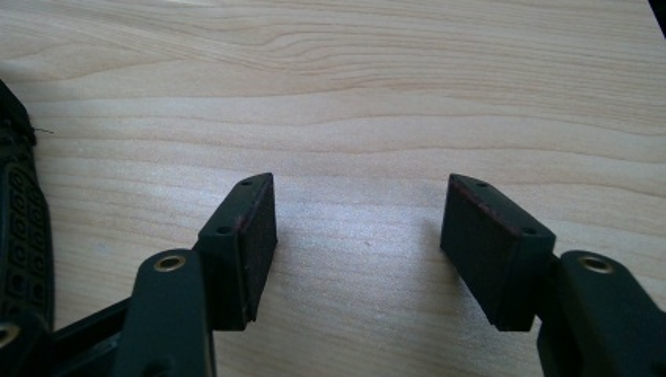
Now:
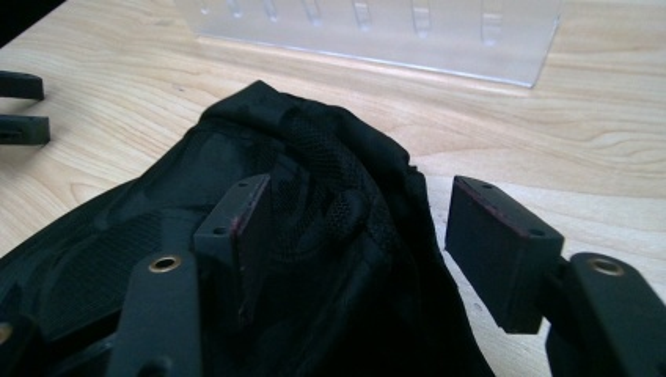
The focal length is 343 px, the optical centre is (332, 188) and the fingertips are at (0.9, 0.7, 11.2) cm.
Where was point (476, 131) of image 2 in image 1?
[147, 44]
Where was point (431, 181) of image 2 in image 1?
[78, 106]
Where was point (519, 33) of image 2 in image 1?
out of view
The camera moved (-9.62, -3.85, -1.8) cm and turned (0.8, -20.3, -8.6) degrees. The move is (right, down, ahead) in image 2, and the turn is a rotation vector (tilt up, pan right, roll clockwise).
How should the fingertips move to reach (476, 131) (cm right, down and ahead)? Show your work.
In image 1: (147, 44)
Lens distortion: small
Without the rotation = (147, 44) rotated by (-0.8, 20.3, 8.6) degrees = (304, 49)
Disparity in x = 304 − 476 = -172 px
Pixels from centre = 304 − 332 = -28 px
Depth = (focal length × move right − pixels from centre × move ahead) ÷ disparity = (343 × (-9.62) − (-28) × (-1.8)) ÷ (-172) = (-3299.66 − 50.4) ÷ (-172) = -3350.06 ÷ (-172) = 19.5 cm
Right of the camera = (x − centre x) × depth ÷ focal length = (476 − 332) × 19.5 ÷ 343 = 8.2 cm
Down from the camera = (y − centre y) × depth ÷ focal length = (131 − 188) × 19.5 ÷ 343 = -3.2 cm
Offset = (right, down, depth) − fingertips = (8.2, -3.2, 19.5) − (0.9, 0.7, 11.2) = (7.3, -3.9, 8.3) cm
Between the fingers? no
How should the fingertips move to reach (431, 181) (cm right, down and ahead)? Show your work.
In image 1: (78, 106)
Lens distortion: small
Without the rotation = (78, 106) rotated by (-0.8, 20.3, 8.6) degrees = (244, 101)
Disparity in x = 244 − 431 = -187 px
Pixels from centre = 244 − 332 = -88 px
Depth = (focal length × move right − pixels from centre × move ahead) ÷ disparity = (343 × (-9.62) − (-88) × (-1.8)) ÷ (-187) = (-3299.66 − 158.4) ÷ (-187) = -3458.06 ÷ (-187) = 18.5 cm
Right of the camera = (x − centre x) × depth ÷ focal length = (431 − 332) × 18.5 ÷ 343 = 5.3 cm
Down from the camera = (y − centre y) × depth ÷ focal length = (181 − 188) × 18.5 ÷ 343 = -0.4 cm
Offset = (right, down, depth) − fingertips = (5.3, -0.4, 18.5) − (0.9, 0.7, 11.2) = (4.4, -1.1, 7.3) cm
Between the fingers? no
